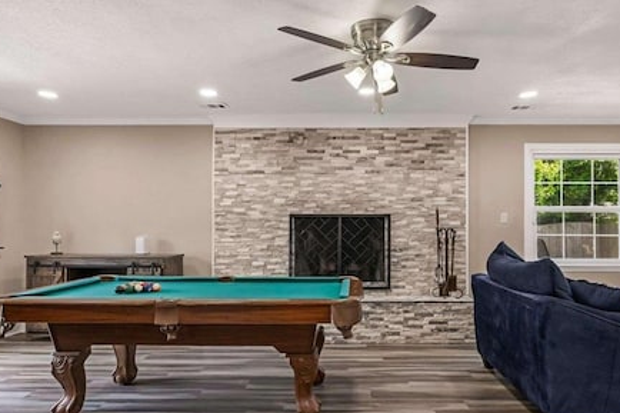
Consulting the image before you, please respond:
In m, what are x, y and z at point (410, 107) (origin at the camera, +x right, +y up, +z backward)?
(1.01, 0.98, -5.21)

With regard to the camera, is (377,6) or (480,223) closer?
(377,6)

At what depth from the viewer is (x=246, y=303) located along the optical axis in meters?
2.70

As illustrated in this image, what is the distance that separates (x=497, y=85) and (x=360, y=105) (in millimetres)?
1328

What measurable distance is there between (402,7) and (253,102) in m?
2.46

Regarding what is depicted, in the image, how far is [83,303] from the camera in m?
2.77

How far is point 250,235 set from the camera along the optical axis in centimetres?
570

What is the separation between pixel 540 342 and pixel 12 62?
3999mm

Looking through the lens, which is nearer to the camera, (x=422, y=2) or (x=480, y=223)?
(x=422, y=2)

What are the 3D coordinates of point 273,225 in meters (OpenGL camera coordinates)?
(-0.38, -0.20, -5.67)

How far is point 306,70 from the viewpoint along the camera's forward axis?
13.3ft

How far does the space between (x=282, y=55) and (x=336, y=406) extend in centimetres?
235

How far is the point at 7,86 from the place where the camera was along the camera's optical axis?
4.65 meters

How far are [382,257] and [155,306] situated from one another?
3.22 metres

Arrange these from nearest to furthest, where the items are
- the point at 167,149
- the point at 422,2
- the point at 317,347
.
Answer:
the point at 422,2 → the point at 317,347 → the point at 167,149

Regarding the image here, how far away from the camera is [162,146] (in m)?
5.90

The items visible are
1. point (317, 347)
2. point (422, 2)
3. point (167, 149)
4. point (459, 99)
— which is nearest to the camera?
point (422, 2)

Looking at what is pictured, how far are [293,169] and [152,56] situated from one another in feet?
7.23

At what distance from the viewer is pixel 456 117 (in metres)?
5.52

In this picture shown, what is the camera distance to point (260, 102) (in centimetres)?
508

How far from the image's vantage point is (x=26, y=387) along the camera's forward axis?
3.71 m

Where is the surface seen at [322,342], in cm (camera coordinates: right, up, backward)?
(9, -93, -358)

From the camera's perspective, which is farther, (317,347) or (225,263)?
(225,263)
